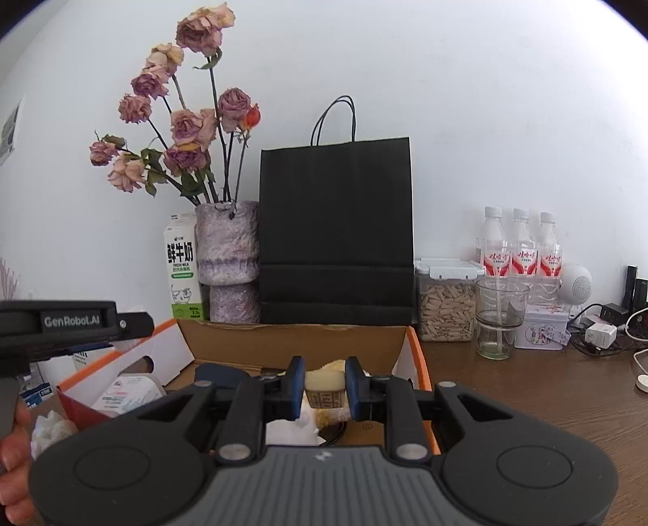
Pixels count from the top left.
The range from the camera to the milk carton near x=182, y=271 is 0.555 m.
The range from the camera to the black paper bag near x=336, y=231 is 0.462 m.
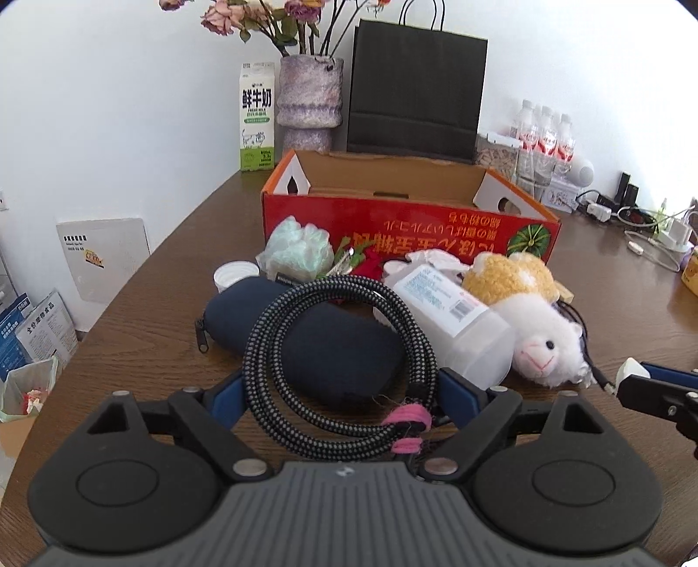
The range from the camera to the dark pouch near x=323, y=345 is 0.194 m.
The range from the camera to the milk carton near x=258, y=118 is 0.565 m.
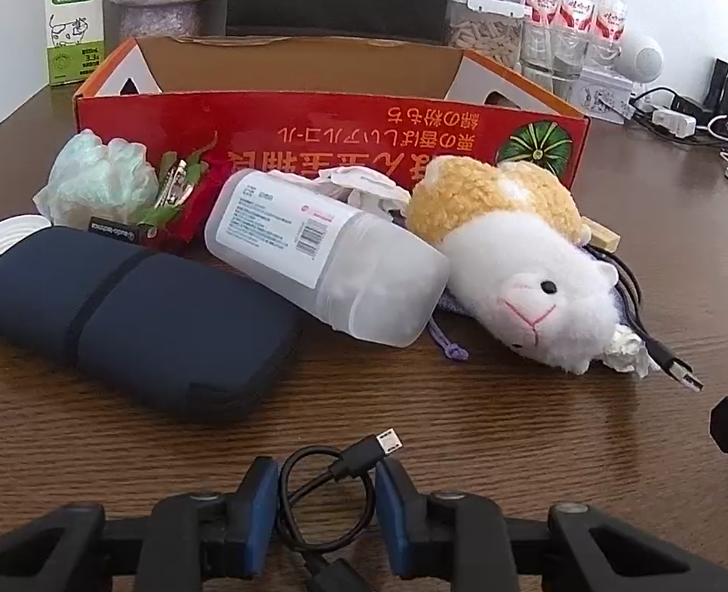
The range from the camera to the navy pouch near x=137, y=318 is 0.188 m.
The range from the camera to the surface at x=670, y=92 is 0.814 m.
